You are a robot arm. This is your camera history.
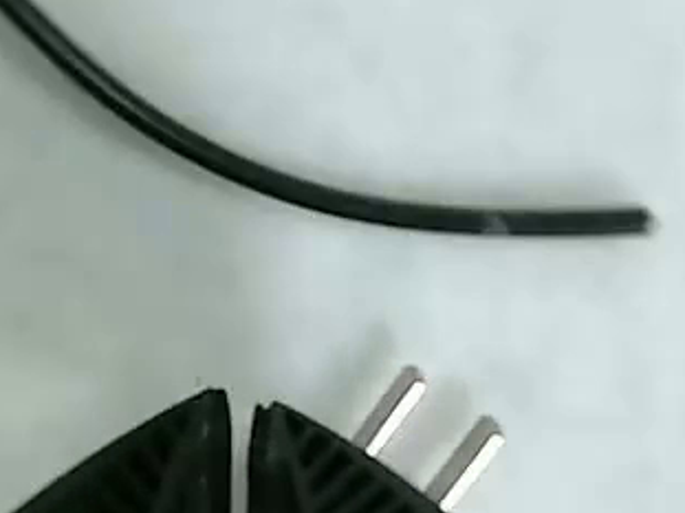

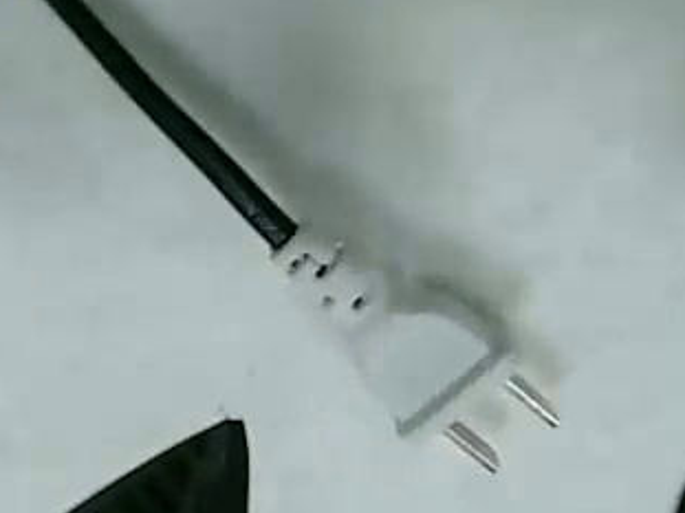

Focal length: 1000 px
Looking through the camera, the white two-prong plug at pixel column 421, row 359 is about 172 mm away.
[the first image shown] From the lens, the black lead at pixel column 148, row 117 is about 123 mm away.
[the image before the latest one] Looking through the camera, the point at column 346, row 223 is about 129 mm away.
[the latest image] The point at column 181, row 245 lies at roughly 158 mm from the camera.
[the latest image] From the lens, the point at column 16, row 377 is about 166 mm away.
